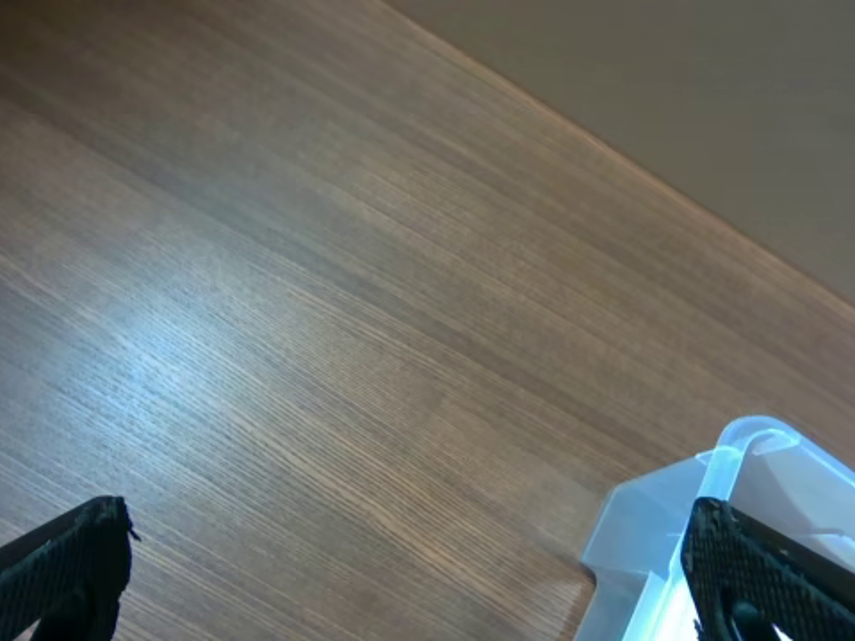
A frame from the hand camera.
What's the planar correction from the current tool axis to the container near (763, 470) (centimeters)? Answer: 18.8 cm right; 13.5 cm down
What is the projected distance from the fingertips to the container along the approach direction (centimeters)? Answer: Approximately 17.1 cm
